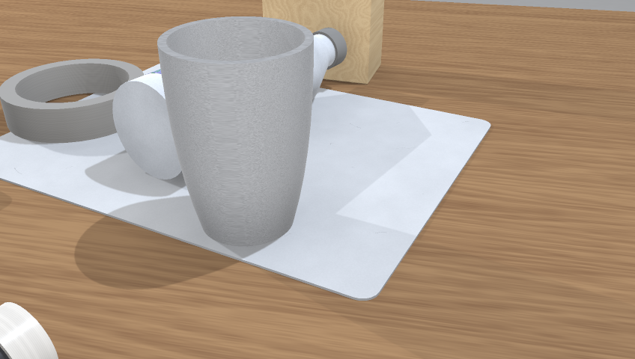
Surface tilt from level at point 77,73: 90 deg
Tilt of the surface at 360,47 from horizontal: 90 deg
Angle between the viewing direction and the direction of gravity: 60 deg
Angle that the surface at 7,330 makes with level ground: 22 deg
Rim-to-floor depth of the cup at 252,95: 9.7cm
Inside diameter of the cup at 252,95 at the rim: 6.2cm
